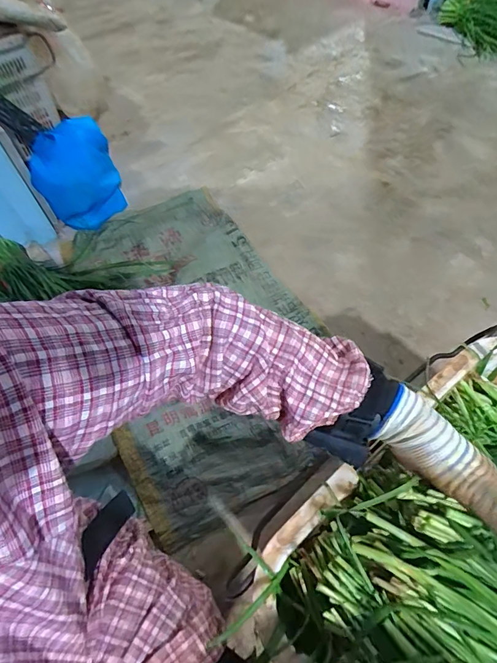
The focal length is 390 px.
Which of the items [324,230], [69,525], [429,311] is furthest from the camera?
[324,230]

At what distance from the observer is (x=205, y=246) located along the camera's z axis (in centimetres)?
118.6

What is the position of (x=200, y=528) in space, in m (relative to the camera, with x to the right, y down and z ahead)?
(-0.091, 0.378, 0.753)

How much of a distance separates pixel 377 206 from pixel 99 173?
34.25 inches

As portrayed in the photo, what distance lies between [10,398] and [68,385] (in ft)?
0.11

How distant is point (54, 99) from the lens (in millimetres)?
1429

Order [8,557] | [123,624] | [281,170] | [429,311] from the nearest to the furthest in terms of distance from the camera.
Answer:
1. [8,557]
2. [123,624]
3. [429,311]
4. [281,170]

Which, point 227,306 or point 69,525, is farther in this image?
point 227,306

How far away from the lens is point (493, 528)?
31.0cm

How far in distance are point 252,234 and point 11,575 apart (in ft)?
3.35

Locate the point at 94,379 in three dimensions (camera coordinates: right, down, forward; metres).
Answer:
(-0.094, 0.029, 0.238)

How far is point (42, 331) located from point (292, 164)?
1285 mm

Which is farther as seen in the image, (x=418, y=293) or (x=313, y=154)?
(x=313, y=154)

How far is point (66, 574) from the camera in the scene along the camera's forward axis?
0.27 meters

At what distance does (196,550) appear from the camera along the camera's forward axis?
0.74 metres

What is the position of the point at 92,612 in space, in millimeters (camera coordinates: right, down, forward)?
(-151, 271, 378)

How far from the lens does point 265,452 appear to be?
82.0cm

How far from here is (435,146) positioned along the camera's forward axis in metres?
1.32

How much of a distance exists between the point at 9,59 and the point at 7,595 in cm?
165.2

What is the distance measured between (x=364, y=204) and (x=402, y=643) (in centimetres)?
109.8

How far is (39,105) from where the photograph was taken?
1.39 metres

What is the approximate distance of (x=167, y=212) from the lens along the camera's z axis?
1230 mm
